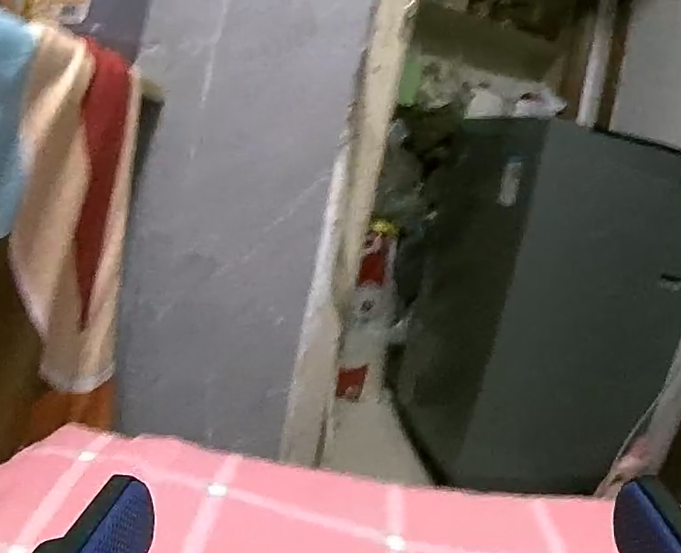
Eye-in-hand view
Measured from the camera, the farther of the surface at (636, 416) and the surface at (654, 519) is the surface at (636, 416).
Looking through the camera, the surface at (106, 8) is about 395 mm away.
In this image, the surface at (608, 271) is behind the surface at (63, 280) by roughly 666 mm.
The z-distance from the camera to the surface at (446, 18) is 1766 mm.
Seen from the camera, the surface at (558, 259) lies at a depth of 1014 mm.
